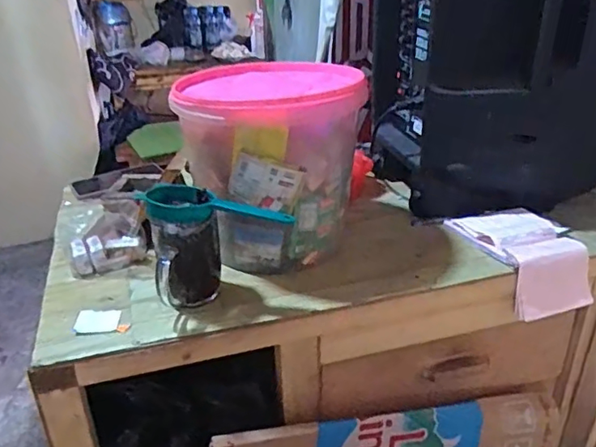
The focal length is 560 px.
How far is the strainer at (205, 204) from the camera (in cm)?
69.2
